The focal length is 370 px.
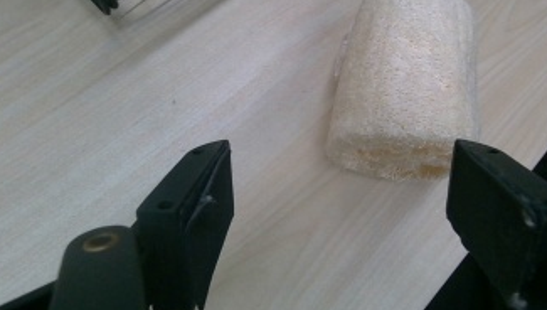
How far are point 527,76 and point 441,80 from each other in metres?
0.128

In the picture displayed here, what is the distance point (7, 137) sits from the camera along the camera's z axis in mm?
169

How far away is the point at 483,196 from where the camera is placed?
80 millimetres

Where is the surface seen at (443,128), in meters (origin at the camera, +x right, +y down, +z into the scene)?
(0.063, -0.010, 0.129)

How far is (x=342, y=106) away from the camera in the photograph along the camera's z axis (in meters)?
0.153

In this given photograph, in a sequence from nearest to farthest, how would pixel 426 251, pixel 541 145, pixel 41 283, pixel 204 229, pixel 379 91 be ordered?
pixel 204 229
pixel 379 91
pixel 41 283
pixel 426 251
pixel 541 145

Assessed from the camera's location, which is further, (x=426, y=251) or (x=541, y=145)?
(x=541, y=145)

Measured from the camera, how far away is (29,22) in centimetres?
17.7

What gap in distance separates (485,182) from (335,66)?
0.436 ft

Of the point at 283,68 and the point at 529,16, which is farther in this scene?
the point at 529,16

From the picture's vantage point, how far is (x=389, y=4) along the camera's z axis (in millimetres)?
151

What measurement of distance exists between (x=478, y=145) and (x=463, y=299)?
232 mm

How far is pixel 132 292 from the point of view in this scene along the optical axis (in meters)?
0.056

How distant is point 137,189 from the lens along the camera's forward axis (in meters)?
0.173

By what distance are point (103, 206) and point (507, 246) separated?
0.518ft

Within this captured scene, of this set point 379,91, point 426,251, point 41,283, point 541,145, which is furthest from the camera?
point 541,145

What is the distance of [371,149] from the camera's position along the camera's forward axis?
0.149 m

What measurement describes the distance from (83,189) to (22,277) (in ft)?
0.134

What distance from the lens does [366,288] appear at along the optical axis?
181 mm

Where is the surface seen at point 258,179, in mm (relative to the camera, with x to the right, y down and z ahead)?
(-7, 12, 182)

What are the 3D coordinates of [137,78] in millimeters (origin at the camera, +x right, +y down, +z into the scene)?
(-65, -37, 181)

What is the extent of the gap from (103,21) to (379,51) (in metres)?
0.133

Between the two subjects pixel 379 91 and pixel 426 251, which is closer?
pixel 379 91
